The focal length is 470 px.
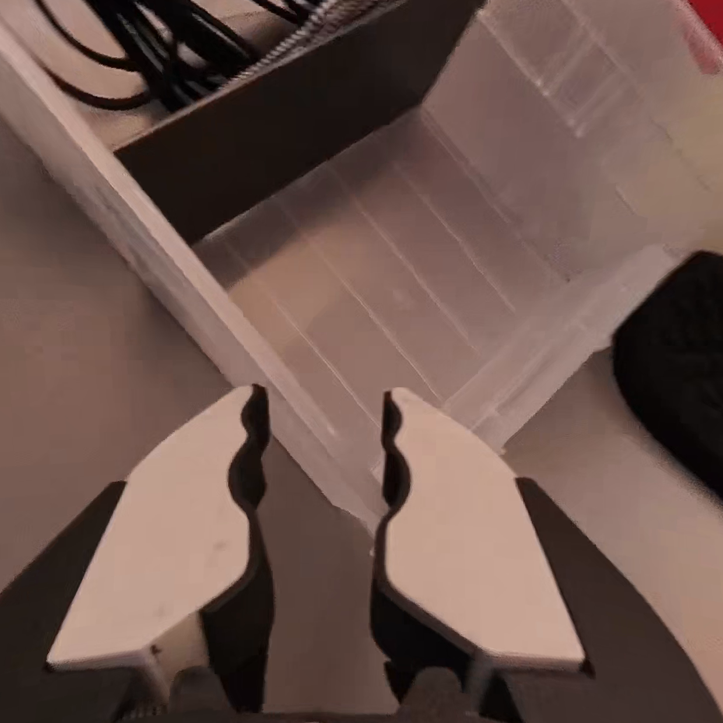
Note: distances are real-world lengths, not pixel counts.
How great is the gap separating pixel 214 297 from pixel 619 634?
0.108m

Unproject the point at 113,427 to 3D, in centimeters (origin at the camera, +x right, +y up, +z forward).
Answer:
(-10.3, -2.8, 18.3)

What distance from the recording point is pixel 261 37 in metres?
0.261

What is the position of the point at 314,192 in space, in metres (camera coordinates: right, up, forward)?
(-0.026, 0.082, 0.249)

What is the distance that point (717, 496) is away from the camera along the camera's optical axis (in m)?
0.278

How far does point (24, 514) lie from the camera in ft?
0.535

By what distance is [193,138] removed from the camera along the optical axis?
0.514 ft

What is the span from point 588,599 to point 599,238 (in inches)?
9.20

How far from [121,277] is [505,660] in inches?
8.05

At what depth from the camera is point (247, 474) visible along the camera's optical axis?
97mm

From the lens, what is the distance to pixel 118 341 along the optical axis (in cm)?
19.5

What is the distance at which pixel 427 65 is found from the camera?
0.827 ft

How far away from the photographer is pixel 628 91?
232 millimetres

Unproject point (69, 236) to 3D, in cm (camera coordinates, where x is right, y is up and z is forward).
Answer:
(-12.7, 5.2, 20.1)

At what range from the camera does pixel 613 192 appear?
0.832 ft
